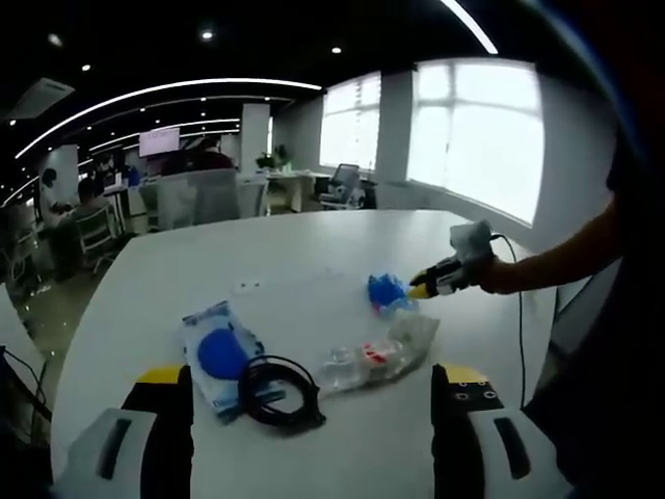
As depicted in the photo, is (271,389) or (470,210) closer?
(271,389)

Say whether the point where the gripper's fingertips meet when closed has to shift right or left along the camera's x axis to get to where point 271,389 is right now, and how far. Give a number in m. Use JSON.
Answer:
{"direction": "left", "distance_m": 0.073}

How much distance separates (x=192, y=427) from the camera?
19.9 centimetres

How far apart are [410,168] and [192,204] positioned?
245.1cm

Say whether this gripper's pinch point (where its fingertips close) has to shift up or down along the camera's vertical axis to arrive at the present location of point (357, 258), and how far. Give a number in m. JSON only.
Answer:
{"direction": "up", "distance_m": 0.061}

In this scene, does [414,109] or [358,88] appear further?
[358,88]

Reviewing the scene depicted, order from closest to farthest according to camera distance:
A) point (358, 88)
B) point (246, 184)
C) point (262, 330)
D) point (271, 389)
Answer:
point (271, 389), point (262, 330), point (246, 184), point (358, 88)

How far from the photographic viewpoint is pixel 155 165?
3077mm

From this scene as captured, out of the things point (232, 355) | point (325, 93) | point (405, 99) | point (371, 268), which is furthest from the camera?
point (325, 93)

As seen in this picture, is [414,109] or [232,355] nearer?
[232,355]

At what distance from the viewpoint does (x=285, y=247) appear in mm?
677

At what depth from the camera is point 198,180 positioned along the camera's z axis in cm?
96.2

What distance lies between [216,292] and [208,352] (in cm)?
18.3

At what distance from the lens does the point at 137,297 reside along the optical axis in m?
0.422

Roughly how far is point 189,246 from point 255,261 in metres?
0.301

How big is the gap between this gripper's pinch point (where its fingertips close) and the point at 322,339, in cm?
26.0

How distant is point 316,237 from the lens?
29.55 inches

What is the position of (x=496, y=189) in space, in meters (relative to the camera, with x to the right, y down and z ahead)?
(1.628, -0.687, 1.536)

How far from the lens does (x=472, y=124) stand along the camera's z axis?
5.020 feet

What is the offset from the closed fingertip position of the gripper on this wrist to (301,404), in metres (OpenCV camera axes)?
(-0.029, 0.145, 0.131)

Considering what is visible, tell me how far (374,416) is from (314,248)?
0.505 metres

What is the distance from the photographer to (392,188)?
2.642m

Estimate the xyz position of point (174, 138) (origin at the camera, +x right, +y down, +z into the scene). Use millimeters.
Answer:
(-3519, -2879, 3647)

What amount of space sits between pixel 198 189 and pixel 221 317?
2.915 ft

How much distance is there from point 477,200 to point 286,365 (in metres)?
2.292

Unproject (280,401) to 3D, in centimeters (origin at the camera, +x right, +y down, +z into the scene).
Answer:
(-6.3, 19.5, 26.0)

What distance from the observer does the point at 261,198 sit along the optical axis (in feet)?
3.730
